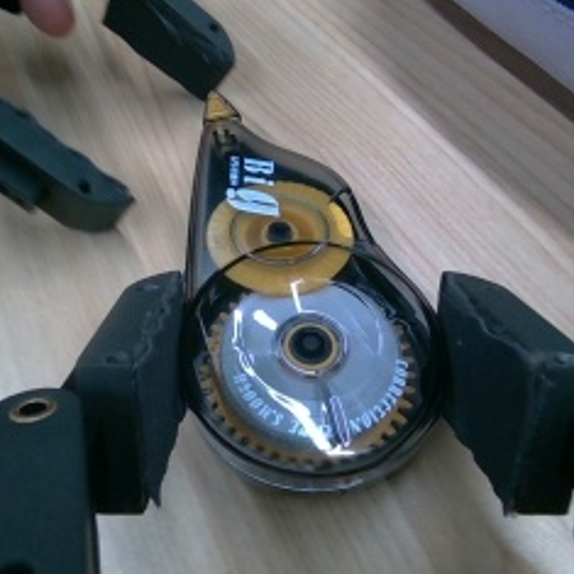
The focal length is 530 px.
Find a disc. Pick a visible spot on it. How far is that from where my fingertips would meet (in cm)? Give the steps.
Where the fingertips would meet: at (309, 311), depth ≈ 11.2 cm
Disc: at (308, 238), depth ≈ 9.7 cm
Forward = object depth - fingertip depth = 9.7 - 11.2 = -1.5 cm
Right of the fingertips ≈ -0.1 cm
Down from the fingertips ≈ -1.4 cm
Straight-line distance = sqrt(forward^2 + right^2 + down^2) = sqrt((-1.5)^2 + (-0.1)^2 + (-1.4)^2) = 2.1 cm
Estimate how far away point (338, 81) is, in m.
0.166
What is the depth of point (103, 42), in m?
0.198
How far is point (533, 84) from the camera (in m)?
0.153
